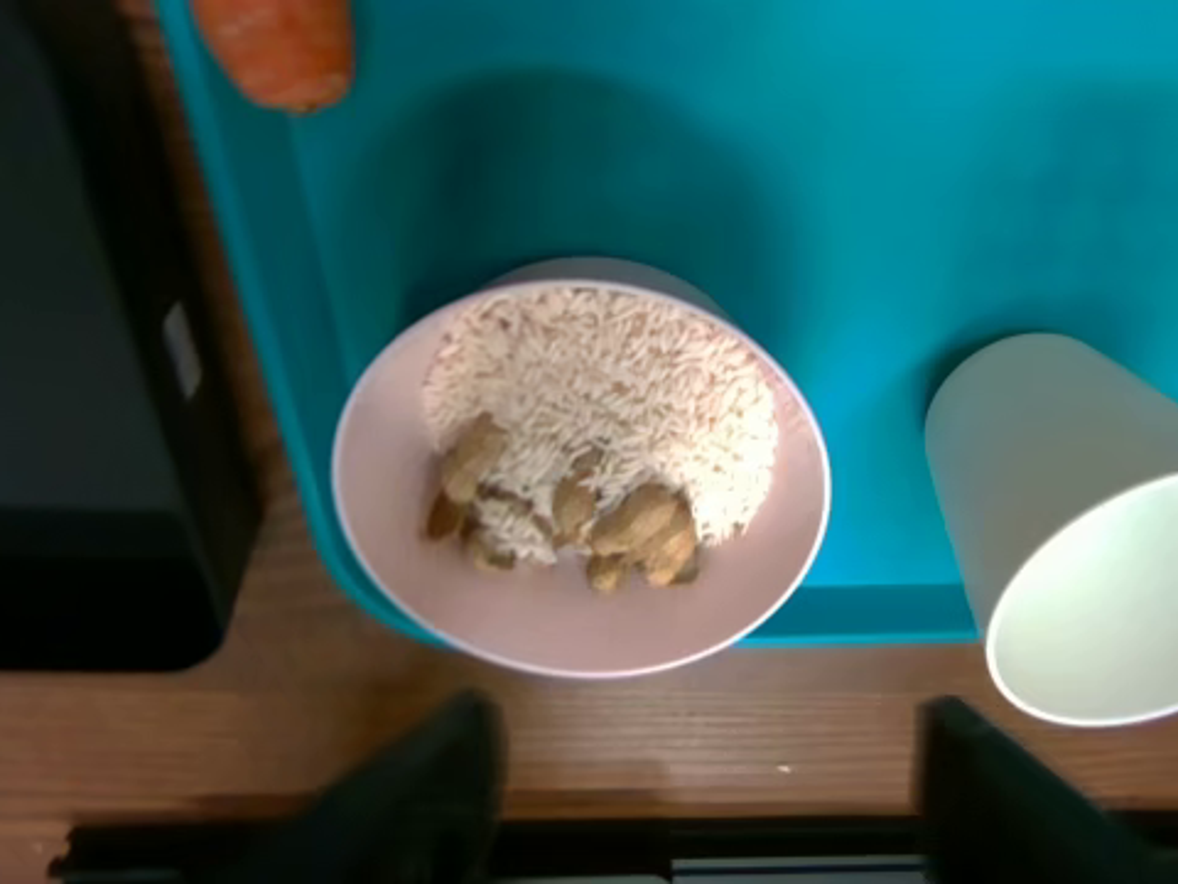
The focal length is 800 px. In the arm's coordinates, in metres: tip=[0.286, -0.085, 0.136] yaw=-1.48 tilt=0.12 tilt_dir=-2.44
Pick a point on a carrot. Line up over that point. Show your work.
Carrot: at (281, 40)
Going straight down, the gripper lands at: (675, 318)
Offset right in the picture ≈ -0.076 m
Offset up in the picture ≈ 0.064 m
Picture right, in the arm's axes = (cos(yaw), sin(yaw)) = (cos(-1.48), sin(-1.48)) = (0.091, -0.996)
Picture up, in the arm's axes = (-sin(yaw), cos(yaw)) = (0.996, 0.091)
Move = offset right · picture right + offset up · picture up = -0.076 · (0.091, -0.996) + 0.064 · (0.996, 0.091) = (0.057, 0.082) m
Goal = tip + move = (0.286, -0.085) + (0.057, 0.082) = (0.343, -0.003) m
Length of the move = √(0.057² + 0.082²) = 0.100 m
Lined up already (within 0.02 m)? 0.100 ≥ 0.02, so no
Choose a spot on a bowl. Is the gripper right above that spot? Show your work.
Bowl: at (526, 617)
Going straight down, the gripper lands at: (675, 318)
Offset right in the picture ≈ -0.044 m
Offset up in the picture ≈ -0.084 m
Picture right, in the arm's axes = (cos(yaw), sin(yaw)) = (cos(-1.48), sin(-1.48)) = (0.091, -0.996)
Picture up, in the arm's axes = (-sin(yaw), cos(yaw)) = (0.996, 0.091)
Move = offset right · picture right + offset up · picture up = -0.044 · (0.091, -0.996) + (-0.084) · (0.996, 0.091) = (-0.088, 0.036) m
Goal = tip + move = (0.286, -0.085) + (-0.088, 0.036) = (0.198, -0.049) m
Length of the move = √((-0.088)² + 0.036²) = 0.095 m
Lined up (within 0.02 m)? 0.095 ≥ 0.02, so no
